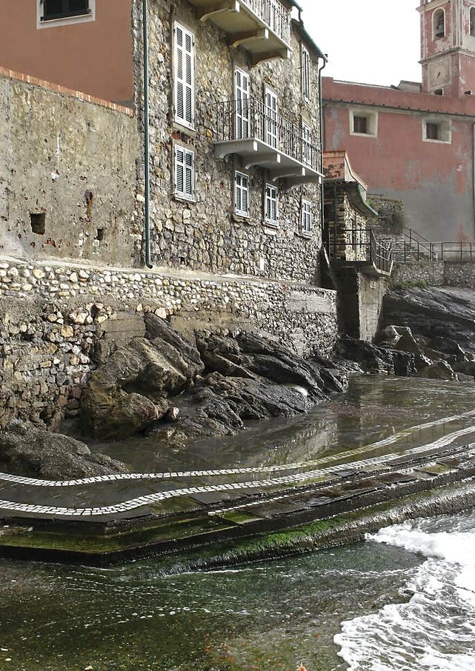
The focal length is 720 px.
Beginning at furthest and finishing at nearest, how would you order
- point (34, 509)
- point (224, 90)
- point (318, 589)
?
point (224, 90)
point (34, 509)
point (318, 589)

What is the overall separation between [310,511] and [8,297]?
19.5ft

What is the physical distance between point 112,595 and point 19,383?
20.0ft

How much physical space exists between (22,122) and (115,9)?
4822mm

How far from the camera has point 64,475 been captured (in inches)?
339

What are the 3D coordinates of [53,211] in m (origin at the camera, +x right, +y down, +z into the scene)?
(-3.32, -2.24, 12.92)

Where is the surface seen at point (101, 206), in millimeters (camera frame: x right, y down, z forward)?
(-2678, -2553, 14148)

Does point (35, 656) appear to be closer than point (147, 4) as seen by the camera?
Yes

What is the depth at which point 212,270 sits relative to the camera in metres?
18.4

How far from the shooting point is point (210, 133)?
18.6 m

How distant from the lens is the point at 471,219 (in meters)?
42.6

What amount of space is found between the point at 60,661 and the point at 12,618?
2.64 ft

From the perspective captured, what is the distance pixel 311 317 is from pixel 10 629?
1884 centimetres

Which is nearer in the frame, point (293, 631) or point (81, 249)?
point (293, 631)

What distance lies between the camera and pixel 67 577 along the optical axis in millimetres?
5799

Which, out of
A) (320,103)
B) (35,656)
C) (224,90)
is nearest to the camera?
(35,656)

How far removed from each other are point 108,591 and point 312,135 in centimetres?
2311

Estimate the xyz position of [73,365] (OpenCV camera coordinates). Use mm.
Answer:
(-2749, 503, 12028)

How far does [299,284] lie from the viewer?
22810mm

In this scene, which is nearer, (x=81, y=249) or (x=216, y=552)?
(x=216, y=552)

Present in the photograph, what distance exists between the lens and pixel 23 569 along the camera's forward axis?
19.6 feet

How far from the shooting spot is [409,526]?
7.77 metres

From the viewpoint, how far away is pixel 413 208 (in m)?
40.9
